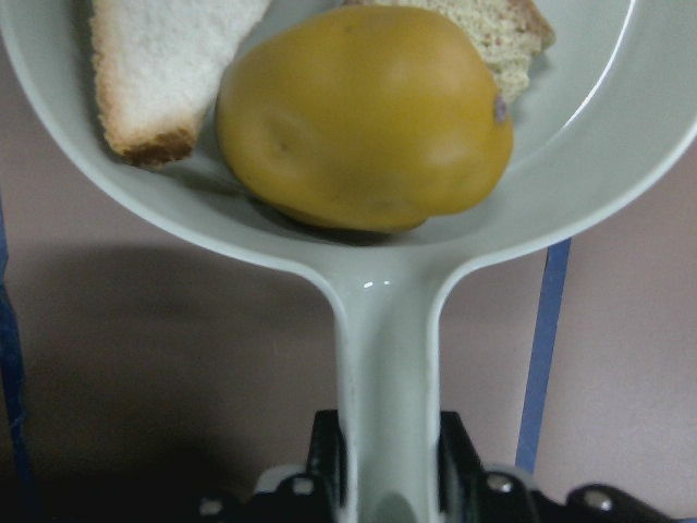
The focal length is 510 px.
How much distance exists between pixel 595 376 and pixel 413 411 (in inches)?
5.60

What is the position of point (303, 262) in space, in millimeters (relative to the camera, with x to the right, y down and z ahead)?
(-13, 0, 137)

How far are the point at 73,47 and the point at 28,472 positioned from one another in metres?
0.20

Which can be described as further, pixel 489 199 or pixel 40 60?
pixel 489 199

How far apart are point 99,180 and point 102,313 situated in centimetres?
10.7

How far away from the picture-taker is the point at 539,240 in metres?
0.14

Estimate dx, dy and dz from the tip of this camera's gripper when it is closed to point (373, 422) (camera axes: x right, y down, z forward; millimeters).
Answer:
(-6, -14, -22)

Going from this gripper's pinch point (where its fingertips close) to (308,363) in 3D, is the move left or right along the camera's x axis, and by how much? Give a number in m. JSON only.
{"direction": "left", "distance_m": 0.031}

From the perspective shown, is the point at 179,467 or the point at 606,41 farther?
the point at 179,467

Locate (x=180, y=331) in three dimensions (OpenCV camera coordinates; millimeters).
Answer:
(-75, 31, 223)

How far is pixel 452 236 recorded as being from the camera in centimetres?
14.9

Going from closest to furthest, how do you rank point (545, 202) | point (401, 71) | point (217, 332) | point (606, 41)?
point (401, 71)
point (545, 202)
point (606, 41)
point (217, 332)

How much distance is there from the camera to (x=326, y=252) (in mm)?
146

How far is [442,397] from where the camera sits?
9.34 inches

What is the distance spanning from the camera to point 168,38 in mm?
140

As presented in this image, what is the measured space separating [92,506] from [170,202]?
0.600 feet

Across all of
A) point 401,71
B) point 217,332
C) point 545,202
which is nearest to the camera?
point 401,71

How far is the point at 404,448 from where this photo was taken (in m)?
0.14

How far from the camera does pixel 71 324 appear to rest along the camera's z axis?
22.0 centimetres

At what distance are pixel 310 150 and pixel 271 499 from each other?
8.5 centimetres

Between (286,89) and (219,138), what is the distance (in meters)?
0.03

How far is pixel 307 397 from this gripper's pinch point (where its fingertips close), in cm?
8.0

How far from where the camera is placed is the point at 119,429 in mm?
233

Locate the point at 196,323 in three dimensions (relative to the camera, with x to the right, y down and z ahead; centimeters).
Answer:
(-6.8, 2.7, 22.2)

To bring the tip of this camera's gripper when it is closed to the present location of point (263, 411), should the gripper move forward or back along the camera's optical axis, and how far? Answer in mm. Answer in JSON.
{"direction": "forward", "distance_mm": 74}

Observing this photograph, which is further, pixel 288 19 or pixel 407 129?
pixel 288 19

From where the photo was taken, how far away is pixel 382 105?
0.12m
